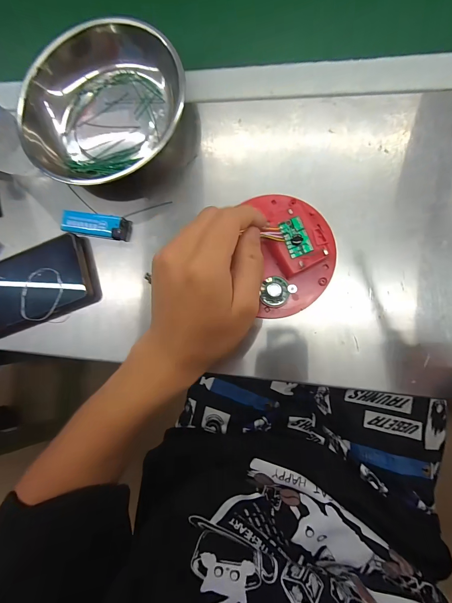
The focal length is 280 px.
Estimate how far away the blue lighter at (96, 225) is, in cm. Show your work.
Opposite edges: (61, 220), (131, 230)
Real size: about 7.8 cm
Apparent size = sqrt((131 - 61)^2 + (230 - 220)^2) = 71 px
Distance from the camera = focal length * real size / apparent size = 280 * 7.8 / 71 = 30.8 cm
